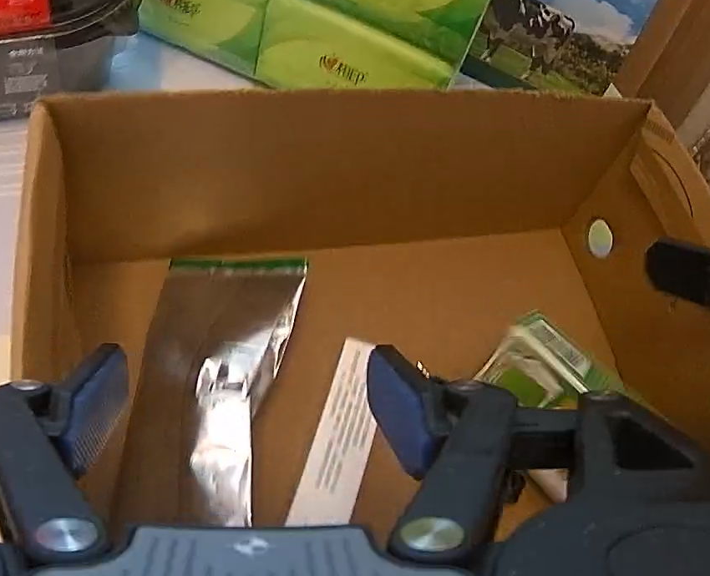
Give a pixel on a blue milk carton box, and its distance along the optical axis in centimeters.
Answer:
(580,1), 41.1 centimeters

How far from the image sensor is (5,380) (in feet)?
0.933

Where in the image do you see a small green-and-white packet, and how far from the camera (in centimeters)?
(547,360), 31.5 centimeters

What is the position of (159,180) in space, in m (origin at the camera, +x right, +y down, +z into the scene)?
(-0.091, -0.050, 0.279)

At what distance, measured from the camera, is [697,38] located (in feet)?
2.517

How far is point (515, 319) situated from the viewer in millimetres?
389

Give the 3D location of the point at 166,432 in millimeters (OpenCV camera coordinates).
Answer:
(-88, 71, 285)

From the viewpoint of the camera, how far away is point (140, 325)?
12.62 inches

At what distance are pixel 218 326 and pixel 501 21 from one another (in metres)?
0.335

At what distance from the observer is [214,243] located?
0.340m

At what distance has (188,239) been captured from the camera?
0.331m

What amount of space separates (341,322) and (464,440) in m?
0.269

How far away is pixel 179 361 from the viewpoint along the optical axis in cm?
29.2

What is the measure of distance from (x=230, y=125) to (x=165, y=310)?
108mm

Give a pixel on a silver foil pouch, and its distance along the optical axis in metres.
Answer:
(221, 343), 0.271 metres

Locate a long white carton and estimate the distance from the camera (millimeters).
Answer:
(338, 435), 276 millimeters

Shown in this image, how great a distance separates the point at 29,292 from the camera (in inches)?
7.15

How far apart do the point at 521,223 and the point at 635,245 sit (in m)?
0.082

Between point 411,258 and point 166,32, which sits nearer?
point 411,258

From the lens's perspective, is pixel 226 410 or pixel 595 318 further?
pixel 595 318

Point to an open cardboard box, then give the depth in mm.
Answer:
[330,168], 306 mm
